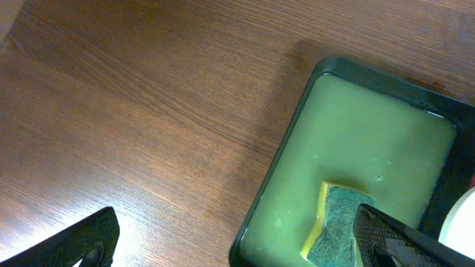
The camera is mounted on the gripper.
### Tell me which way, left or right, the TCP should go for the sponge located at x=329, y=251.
right

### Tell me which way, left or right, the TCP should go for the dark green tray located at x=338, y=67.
right

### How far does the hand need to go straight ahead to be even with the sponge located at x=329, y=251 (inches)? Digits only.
4.2

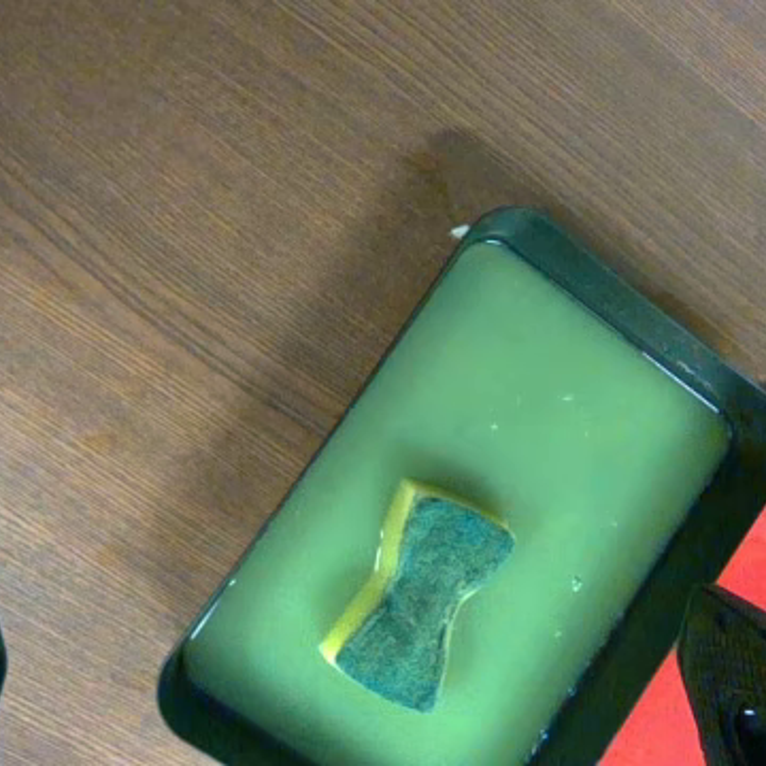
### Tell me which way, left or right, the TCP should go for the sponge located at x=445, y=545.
right

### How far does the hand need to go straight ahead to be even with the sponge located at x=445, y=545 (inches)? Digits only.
7.1

